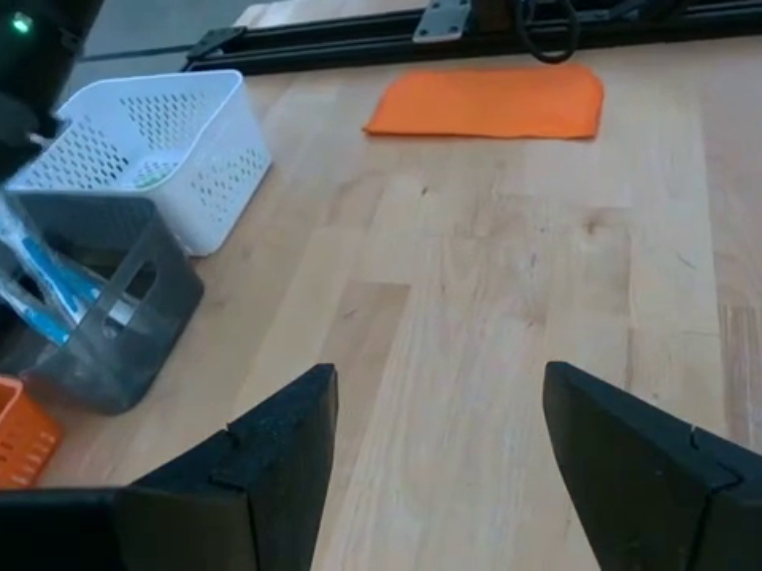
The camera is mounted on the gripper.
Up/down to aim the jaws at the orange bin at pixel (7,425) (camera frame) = Down.
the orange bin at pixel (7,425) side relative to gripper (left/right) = Left.
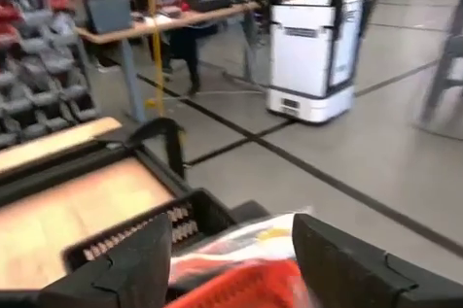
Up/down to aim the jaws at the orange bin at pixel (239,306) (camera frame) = Down.
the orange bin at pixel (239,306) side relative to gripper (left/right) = Right.
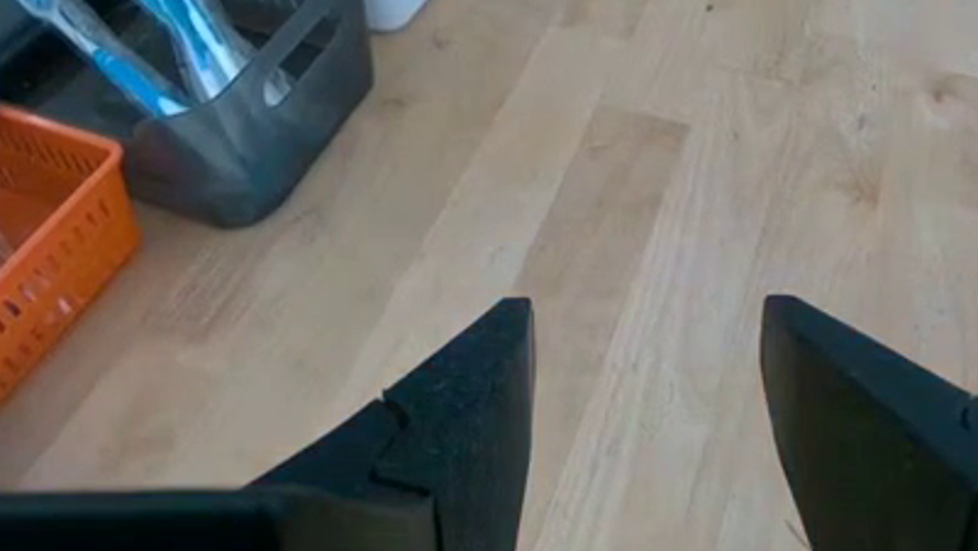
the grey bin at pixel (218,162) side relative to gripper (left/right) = Left.
